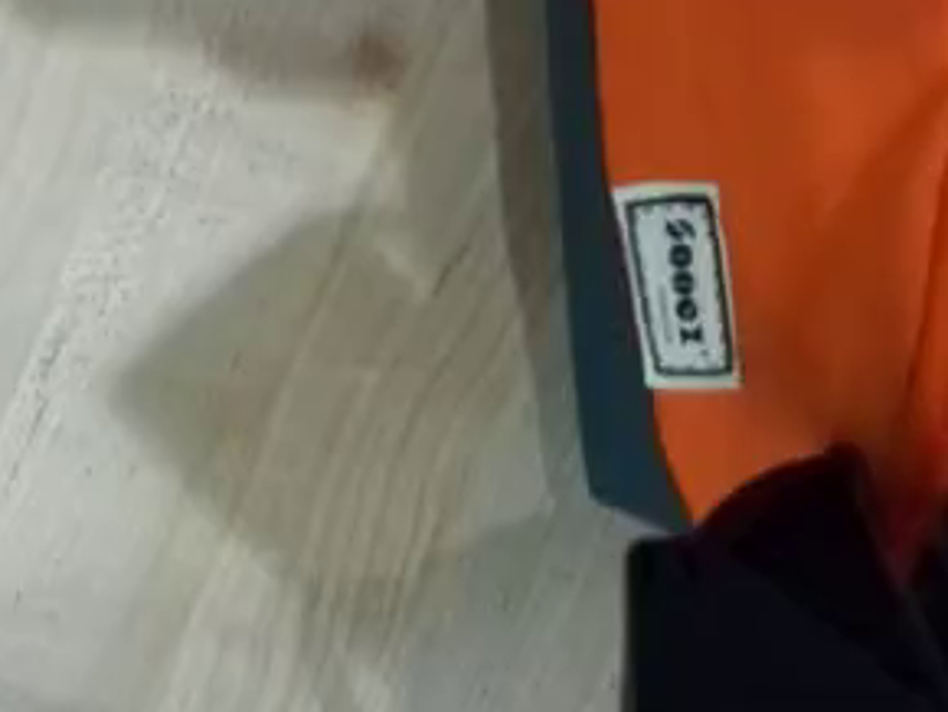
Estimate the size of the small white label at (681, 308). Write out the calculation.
True size ~ 3.6 cm
Opposite edges: (664, 184), (692, 388)
Size in pixels = sqrt((692 - 664)**2 + (388 - 184)**2) = 206 px
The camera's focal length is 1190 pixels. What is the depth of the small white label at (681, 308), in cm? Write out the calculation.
Depth = focal length * true size / size in pixels = 1190 * 3.6 / 206 = 20.8 cm
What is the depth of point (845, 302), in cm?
18.8
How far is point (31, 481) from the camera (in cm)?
23.9
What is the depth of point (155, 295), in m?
0.238
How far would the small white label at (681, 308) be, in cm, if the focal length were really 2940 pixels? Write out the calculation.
Depth = focal length * true size / size in pixels = 2940 * 3.6 / 206 = 51.4 cm
